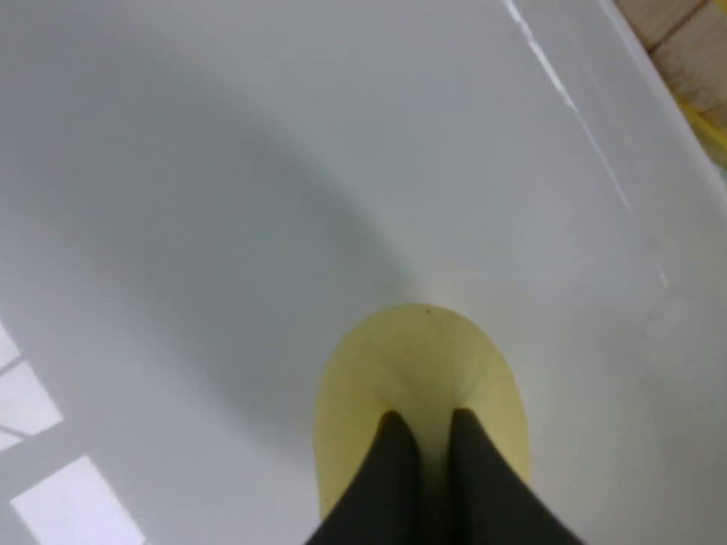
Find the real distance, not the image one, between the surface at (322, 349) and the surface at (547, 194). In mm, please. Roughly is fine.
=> 65
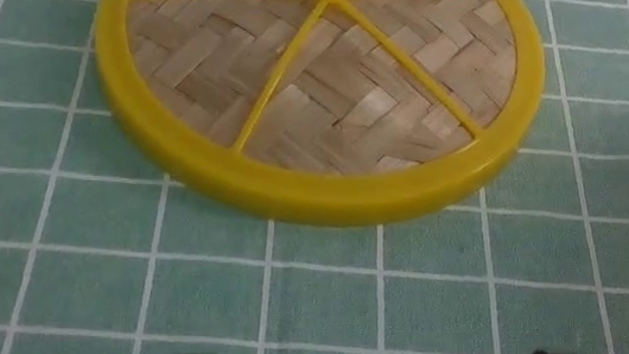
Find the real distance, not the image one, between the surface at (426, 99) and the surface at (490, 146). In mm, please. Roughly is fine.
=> 38
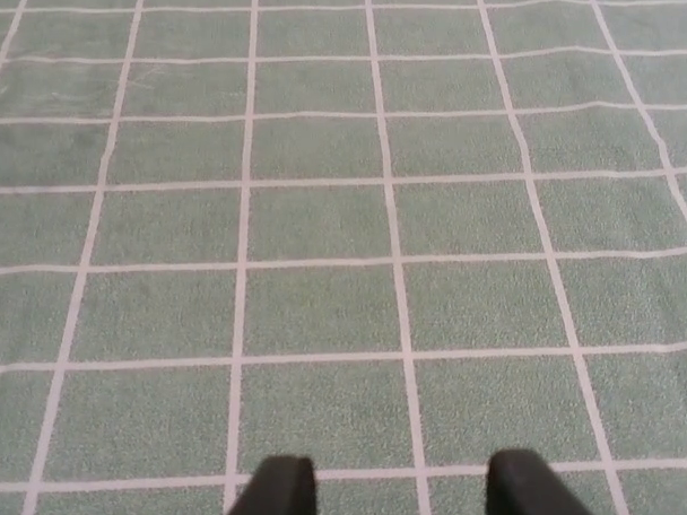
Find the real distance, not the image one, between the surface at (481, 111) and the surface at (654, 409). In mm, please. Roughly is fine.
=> 144
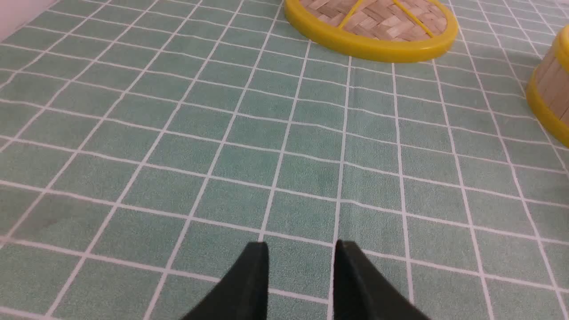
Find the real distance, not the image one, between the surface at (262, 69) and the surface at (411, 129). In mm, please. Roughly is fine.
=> 162
